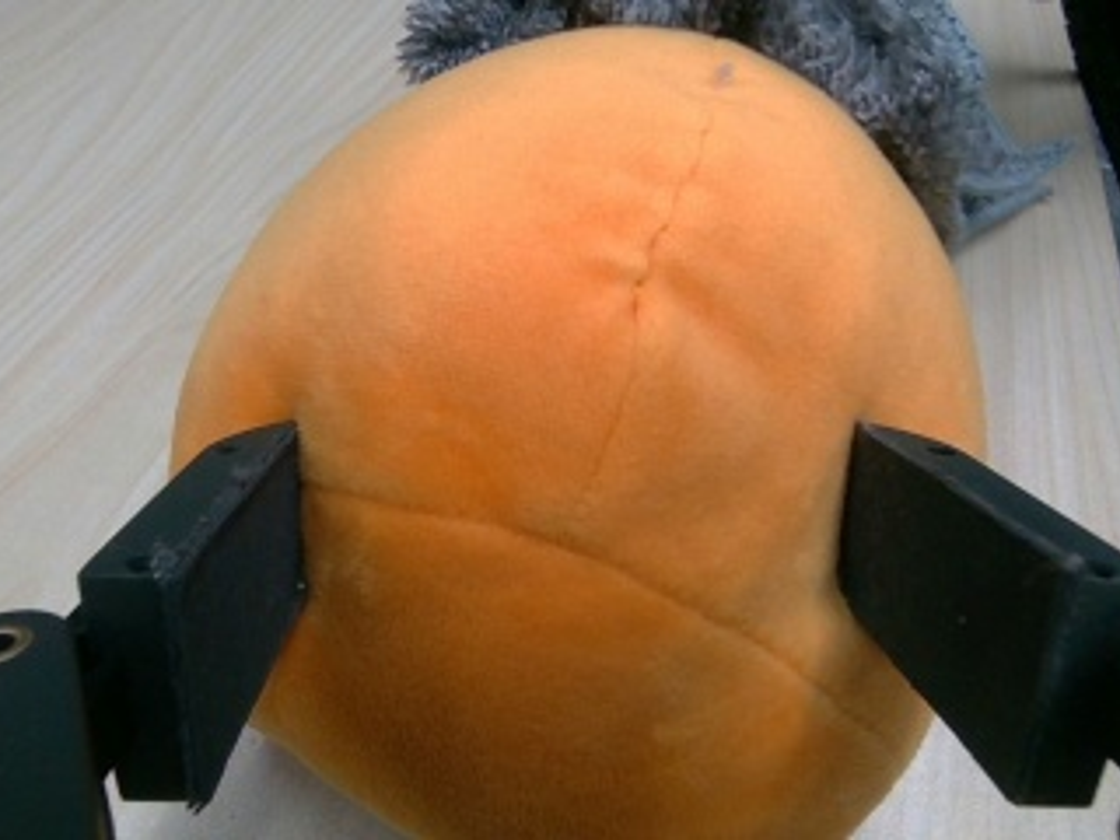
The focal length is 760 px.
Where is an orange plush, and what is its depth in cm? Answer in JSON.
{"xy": [582, 302], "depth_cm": 7.7}
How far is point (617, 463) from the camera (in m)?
0.077
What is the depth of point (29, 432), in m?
0.199
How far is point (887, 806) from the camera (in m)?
0.133
